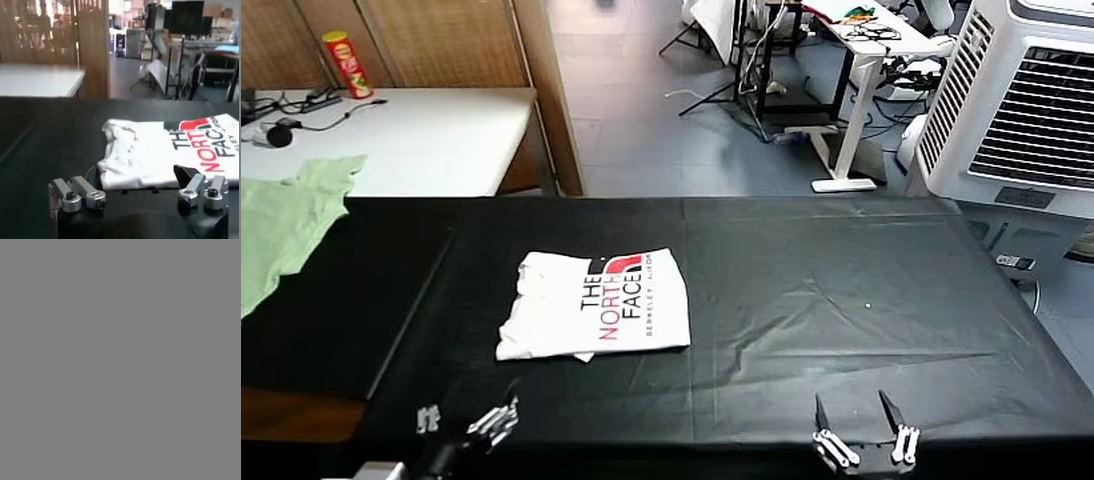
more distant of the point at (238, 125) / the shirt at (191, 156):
The point at (238, 125).
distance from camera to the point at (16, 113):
0.616 m.
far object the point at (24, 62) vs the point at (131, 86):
The point at (131, 86).
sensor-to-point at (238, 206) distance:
0.318 m.
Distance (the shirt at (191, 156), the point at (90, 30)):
1.037 m.
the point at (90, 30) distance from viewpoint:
1.212 m.
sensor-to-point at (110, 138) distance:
0.473 m.
